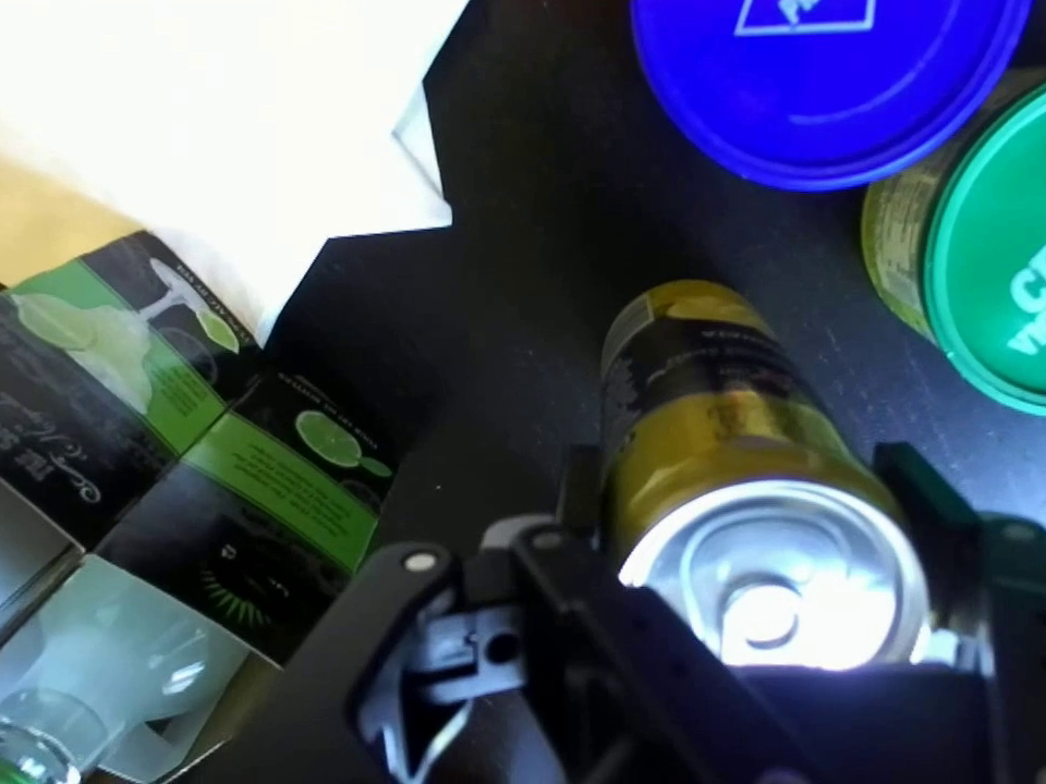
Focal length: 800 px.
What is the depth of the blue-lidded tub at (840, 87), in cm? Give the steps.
Real size ≈ 7.4 cm
Edge pixels: (656, 96), (986, 96)
Size in the image = 986 - 656 = 330 px
Depth = focal length × real size / size in the image = 800 × 7.4 / 330 = 17.9 cm
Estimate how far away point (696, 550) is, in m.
0.135
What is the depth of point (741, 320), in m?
0.218
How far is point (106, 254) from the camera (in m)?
0.228
